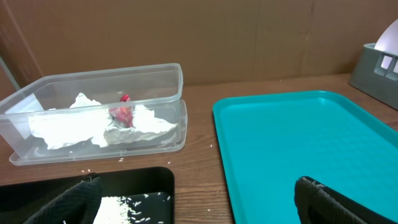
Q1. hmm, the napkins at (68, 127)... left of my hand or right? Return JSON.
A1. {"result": "left"}

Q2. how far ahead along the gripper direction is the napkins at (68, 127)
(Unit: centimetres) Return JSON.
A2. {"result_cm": 22}

